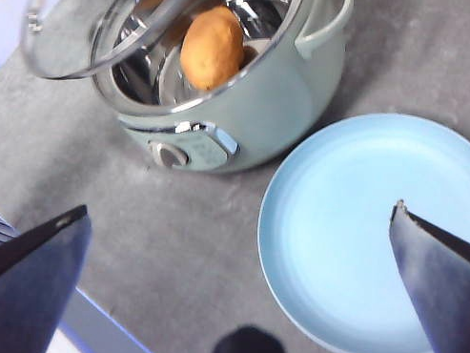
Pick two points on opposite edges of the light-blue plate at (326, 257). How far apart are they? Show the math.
Physical size ~ 20.2 cm
Edges: (298, 327), (463, 137)
Size in pixels = sqrt((463 - 298)**2 + (327 - 137)**2) = 252 px
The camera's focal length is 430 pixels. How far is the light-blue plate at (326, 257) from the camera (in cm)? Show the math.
Distance = focal length * physical size / size in pixels = 430 * 20.2 / 252 = 34.5 cm
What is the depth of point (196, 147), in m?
0.383
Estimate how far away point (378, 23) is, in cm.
47.8
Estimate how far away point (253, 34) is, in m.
0.484
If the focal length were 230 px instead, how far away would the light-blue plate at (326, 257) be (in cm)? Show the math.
Distance = focal length * physical size / size in pixels = 230 * 20.2 / 252 = 18.4 cm
